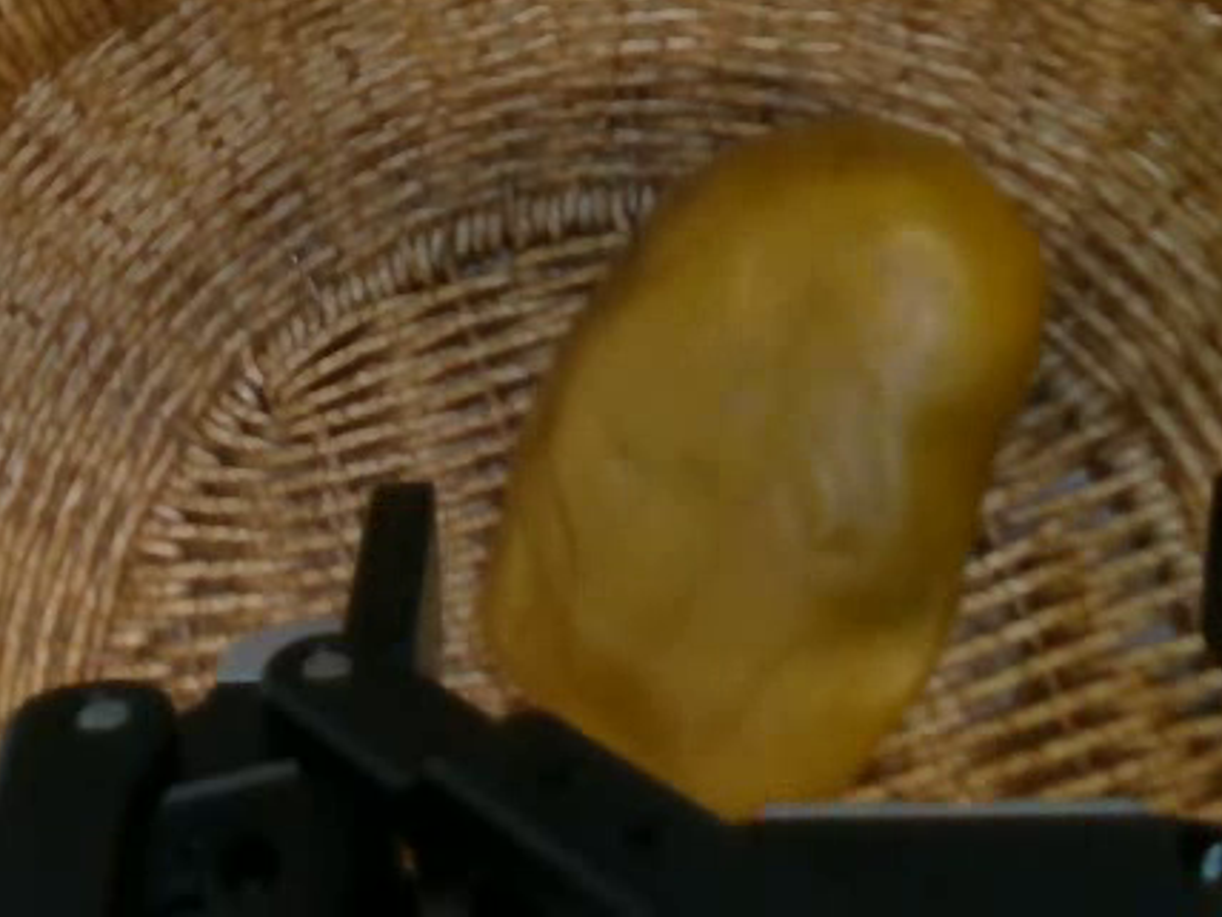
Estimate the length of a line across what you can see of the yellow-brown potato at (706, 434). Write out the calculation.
True size ≈ 5.6 cm
Edges: (545, 380), (978, 526)
Size in pixels = √((978 − 545)² + (526 − 380)²) = 457 px
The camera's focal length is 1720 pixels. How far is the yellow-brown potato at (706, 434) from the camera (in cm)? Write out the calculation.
Distance = focal length × true size / size in pixels = 1720 × 5.6 / 457 = 21.1 cm
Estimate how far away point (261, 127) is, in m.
0.27
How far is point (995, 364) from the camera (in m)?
0.21
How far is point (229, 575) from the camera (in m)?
0.27
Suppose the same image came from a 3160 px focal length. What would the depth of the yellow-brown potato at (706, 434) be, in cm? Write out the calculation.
Distance = focal length × true size / size in pixels = 3160 × 5.6 / 457 = 38.7 cm
